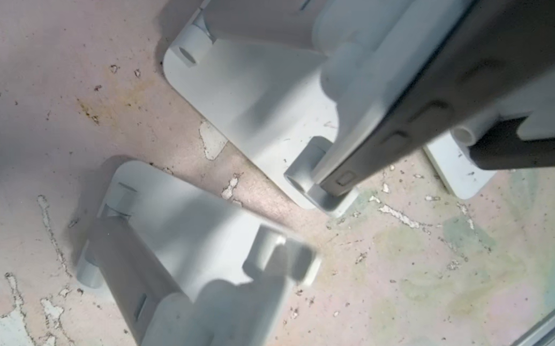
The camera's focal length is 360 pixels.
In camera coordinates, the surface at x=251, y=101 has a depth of 18.0 cm.
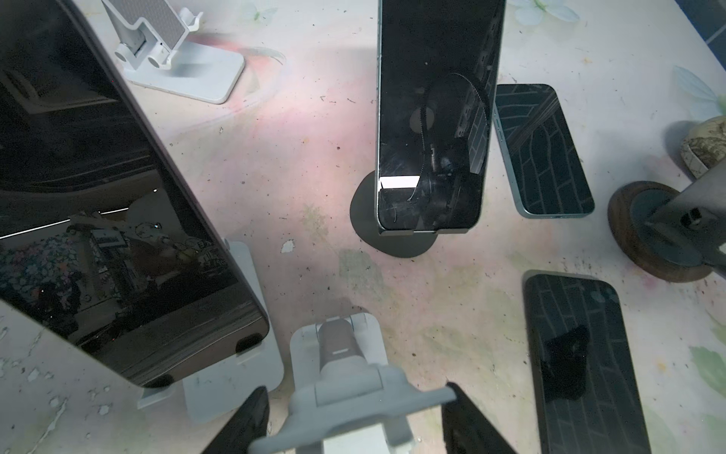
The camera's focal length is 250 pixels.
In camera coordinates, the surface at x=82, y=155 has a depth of 7.8 cm.
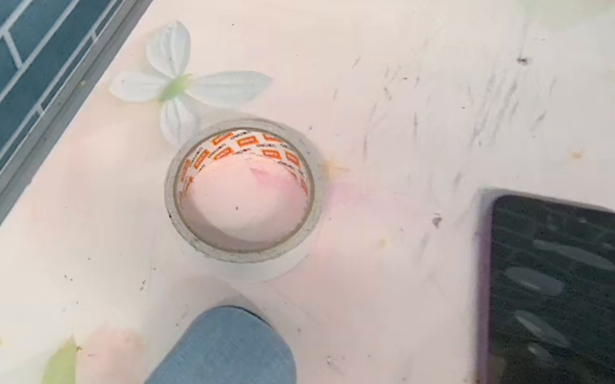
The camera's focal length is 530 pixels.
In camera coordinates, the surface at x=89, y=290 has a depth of 30.3 cm.
